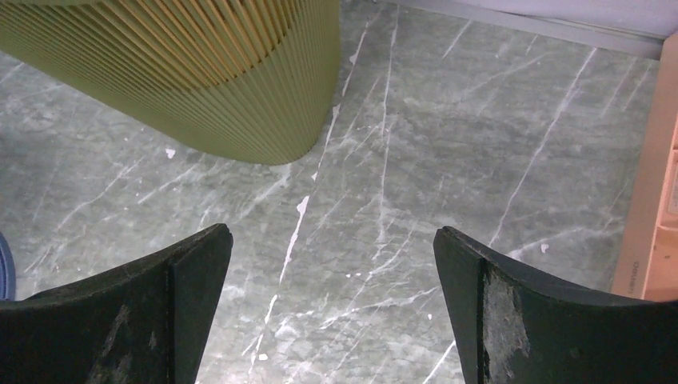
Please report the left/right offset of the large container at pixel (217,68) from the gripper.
0.066 m to the left
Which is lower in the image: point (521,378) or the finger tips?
point (521,378)
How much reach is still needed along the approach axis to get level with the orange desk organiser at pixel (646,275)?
0.062 m
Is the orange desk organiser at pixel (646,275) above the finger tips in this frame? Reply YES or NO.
NO
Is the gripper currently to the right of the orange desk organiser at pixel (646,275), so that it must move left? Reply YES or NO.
NO
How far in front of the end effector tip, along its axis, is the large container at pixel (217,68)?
0.095 m
